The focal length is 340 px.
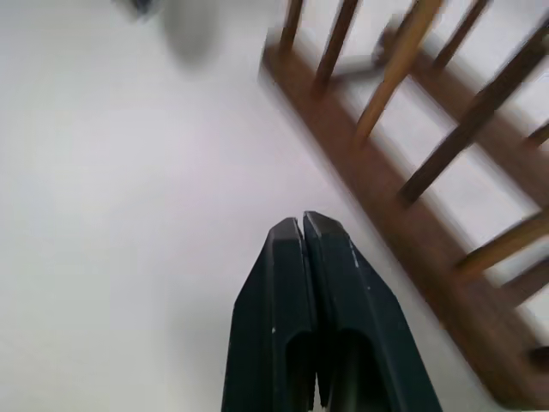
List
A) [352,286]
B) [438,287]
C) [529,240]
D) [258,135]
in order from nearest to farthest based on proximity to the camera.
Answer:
[352,286], [529,240], [438,287], [258,135]

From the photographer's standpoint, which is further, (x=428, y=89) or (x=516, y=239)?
(x=428, y=89)

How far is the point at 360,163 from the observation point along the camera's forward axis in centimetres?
14.7

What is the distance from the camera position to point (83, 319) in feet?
0.382

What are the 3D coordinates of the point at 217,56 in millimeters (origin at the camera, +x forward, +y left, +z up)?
(199, 30, 87)

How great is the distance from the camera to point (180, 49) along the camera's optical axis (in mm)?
195

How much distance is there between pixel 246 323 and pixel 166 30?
19.4cm

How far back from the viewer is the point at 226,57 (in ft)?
0.658

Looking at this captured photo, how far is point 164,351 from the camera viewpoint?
11.4 cm

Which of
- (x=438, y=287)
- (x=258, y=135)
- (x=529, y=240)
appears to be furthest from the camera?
(x=258, y=135)

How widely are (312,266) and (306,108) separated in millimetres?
113

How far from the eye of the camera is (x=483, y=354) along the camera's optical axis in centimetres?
11.8

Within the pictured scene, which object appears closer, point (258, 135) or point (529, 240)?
point (529, 240)

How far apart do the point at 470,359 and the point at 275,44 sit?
17.5 cm

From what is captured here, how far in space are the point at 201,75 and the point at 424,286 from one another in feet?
0.506

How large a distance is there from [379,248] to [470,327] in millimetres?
47

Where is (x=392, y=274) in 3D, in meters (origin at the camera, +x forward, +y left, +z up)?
(0.148, -0.055, -0.030)

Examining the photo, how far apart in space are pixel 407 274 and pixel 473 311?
0.027 m

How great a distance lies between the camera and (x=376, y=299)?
0.210 feet

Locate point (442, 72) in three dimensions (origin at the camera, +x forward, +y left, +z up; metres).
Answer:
(0.204, -0.106, 0.080)

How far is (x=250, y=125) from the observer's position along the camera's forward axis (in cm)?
17.9

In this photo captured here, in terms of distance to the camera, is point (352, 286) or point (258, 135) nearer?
point (352, 286)

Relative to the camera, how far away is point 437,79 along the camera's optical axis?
0.202m
